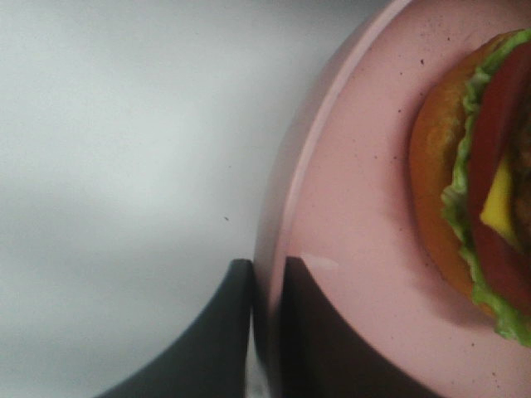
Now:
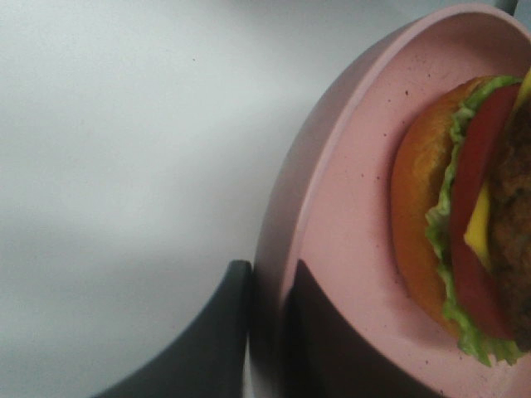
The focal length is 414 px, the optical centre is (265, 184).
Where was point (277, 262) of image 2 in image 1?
moved
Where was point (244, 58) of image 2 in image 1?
[52, 72]
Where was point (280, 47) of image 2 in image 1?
[113, 62]
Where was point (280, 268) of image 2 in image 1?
moved
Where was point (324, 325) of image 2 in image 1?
on the gripper
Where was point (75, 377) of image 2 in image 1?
out of view
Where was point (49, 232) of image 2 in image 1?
out of view
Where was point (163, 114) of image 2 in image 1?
out of view
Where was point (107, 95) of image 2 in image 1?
out of view
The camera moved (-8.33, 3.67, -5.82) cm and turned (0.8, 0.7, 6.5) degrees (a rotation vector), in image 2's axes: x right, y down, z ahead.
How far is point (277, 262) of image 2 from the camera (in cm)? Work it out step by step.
In image 1: it moved, so can't triangulate
Estimated depth ≈ 9.7 cm
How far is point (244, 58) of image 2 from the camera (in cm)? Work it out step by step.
In image 1: (52, 72)
Lens distortion: small
With the camera's turn undone = (52, 72) rotated by (-0.8, -0.7, -6.5) degrees = (35, 103)
Disparity in x = 35 − 244 = -209 px
Pixels from centre = 35 − 265 = -230 px
Depth = (focal length × move right − pixels from centre × move ahead) / disparity = (414 × (-8.33) − (-230) × (-5.82)) / (-209) = (-3448.62 − 1338.6) / (-209) = -4787.22 / (-209) = 22.9 cm
